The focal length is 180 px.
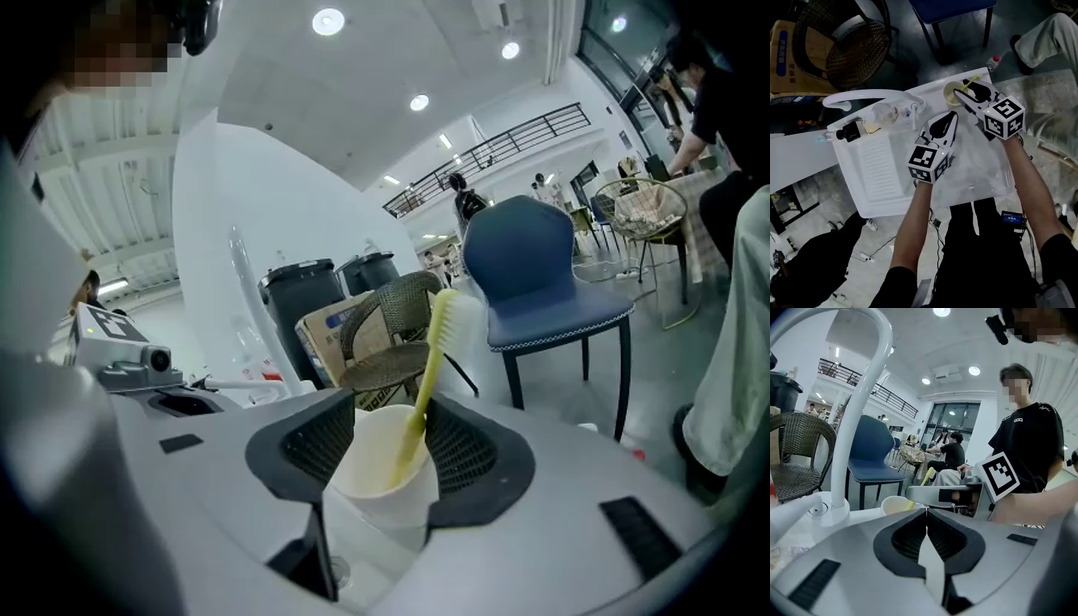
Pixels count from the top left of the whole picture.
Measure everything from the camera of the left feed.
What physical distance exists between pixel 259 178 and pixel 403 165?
5201 mm

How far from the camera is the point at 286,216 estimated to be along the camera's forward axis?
1666 millimetres

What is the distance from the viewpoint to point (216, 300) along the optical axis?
0.60 meters

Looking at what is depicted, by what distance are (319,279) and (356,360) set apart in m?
0.68

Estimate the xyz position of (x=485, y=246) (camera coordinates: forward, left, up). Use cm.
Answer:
(66.3, -39.4, 23.1)

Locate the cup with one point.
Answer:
[379, 479]

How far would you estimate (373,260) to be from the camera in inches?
70.62

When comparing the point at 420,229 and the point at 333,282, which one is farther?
the point at 420,229

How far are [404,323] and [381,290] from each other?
0.23 meters

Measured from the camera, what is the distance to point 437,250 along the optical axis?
5.54 m

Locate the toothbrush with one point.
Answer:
[429, 347]

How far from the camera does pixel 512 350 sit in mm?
377

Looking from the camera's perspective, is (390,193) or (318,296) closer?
(318,296)

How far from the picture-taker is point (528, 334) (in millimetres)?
361

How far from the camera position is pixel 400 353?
0.76 metres

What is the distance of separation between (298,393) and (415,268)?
3.88 metres

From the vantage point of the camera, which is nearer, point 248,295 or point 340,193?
point 248,295

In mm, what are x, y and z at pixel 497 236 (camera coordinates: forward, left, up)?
(642, -441, 269)

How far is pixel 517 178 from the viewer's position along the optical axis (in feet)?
12.00
